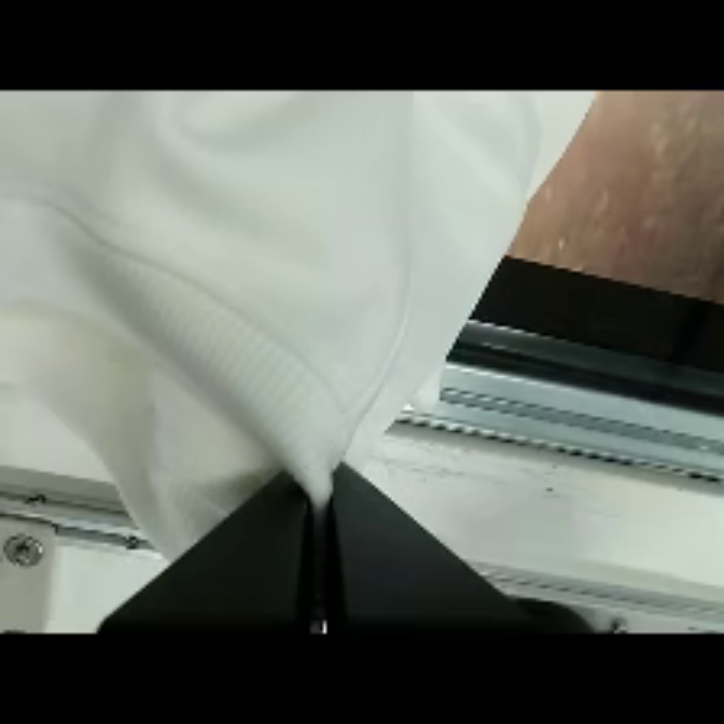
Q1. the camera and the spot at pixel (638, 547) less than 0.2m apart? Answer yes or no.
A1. no

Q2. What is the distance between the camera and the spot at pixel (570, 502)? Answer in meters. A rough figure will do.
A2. 0.43

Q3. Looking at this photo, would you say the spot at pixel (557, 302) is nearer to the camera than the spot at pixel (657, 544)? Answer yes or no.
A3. yes

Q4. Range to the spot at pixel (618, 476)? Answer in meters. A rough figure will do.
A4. 0.43

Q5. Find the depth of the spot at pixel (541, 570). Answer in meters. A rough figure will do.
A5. 0.45

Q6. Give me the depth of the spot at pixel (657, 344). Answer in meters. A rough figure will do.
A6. 0.39

